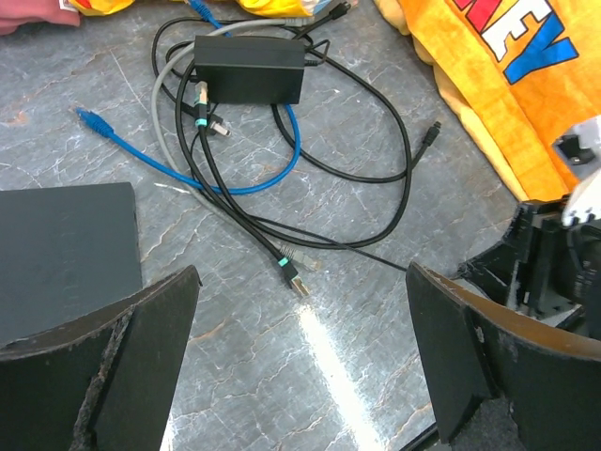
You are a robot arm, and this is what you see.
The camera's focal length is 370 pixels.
Input: does the small bright-blue plug at (88, 116) fall within 5.6 inches of gripper tips
Output: No.
Input: Under 22 inches from my fingertips to the small black box-shaped switch at (249, 69)?
Output: Yes.
